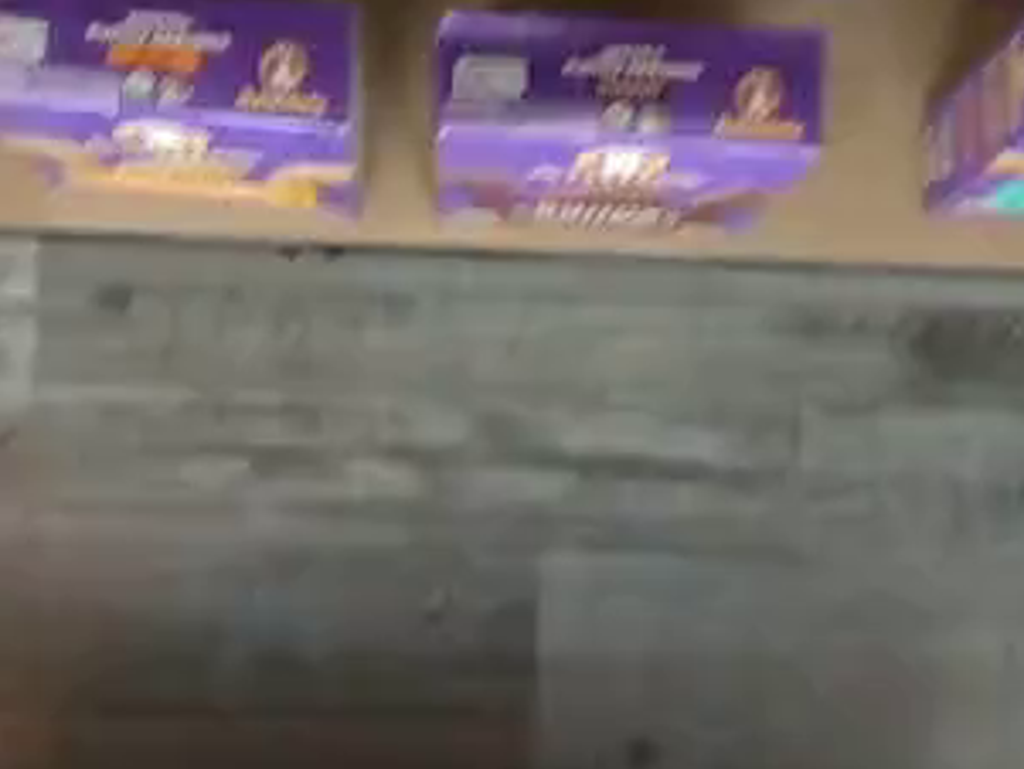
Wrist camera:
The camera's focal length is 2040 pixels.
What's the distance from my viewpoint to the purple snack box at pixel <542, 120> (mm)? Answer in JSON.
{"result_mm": 732}
